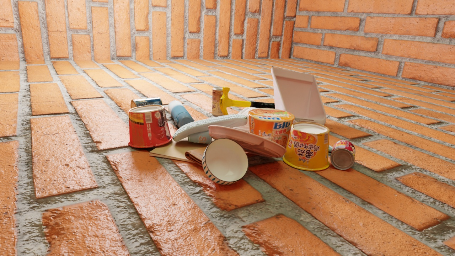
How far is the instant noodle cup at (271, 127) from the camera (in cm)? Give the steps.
Opposite edges: (247, 113), (291, 127)
True size parallel to the image plane ≈ 14.7 cm
Apparent size = sqrt((291 - 247)^2 + (127 - 113)^2) = 46 px
Focal length ≈ 330 px
Distance from the camera = focal length * true size / apparent size = 330 * 14.7 / 46 = 105.5 cm
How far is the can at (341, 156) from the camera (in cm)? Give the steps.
Opposite edges: (342, 140), (342, 170)
True size parallel to the image plane ≈ 8.9 cm
Apparent size = 170 - 140 = 30 px
Distance from the camera = focal length * true size / apparent size = 330 * 8.9 / 30 = 97.9 cm
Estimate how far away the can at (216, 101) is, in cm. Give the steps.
Opposite edges: (216, 87), (217, 116)
True size parallel to the image plane ≈ 12.3 cm
Apparent size = sqrt((217 - 216)^2 + (116 - 87)^2) = 29 px
Distance from the camera = focal length * true size / apparent size = 330 * 12.3 / 29 = 140.0 cm
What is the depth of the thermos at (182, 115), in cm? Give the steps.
Opposite edges: (170, 102), (185, 124)
True size parallel to the image plane ≈ 10.3 cm
Apparent size = sqrt((185 - 170)^2 + (124 - 102)^2) = 27 px
Distance from the camera = focal length * true size / apparent size = 330 * 10.3 / 27 = 125.9 cm
